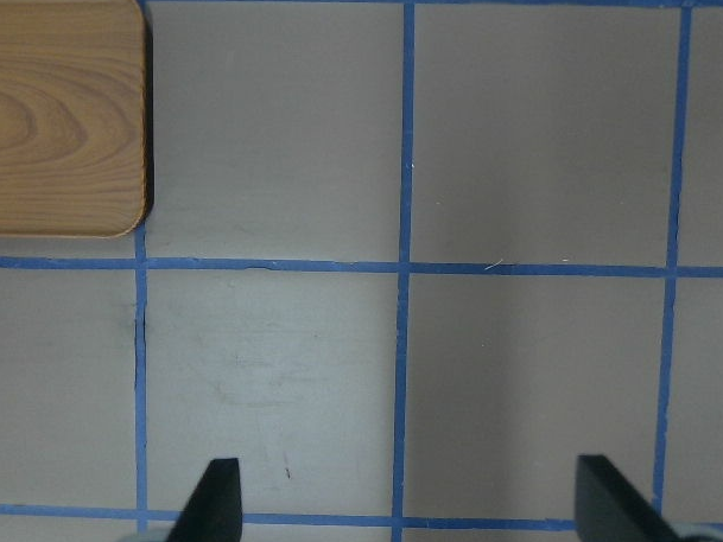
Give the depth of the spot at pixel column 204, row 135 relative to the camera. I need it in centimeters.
About 49.7 centimeters.

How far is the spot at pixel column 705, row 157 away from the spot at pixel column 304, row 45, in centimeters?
About 37.2 centimeters.

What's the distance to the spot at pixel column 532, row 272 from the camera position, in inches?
About 19.6 inches.

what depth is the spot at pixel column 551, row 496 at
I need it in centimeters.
About 51.1 centimeters.

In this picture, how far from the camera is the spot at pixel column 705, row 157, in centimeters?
About 48.8 centimeters.

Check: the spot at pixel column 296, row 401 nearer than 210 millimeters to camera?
Nope.

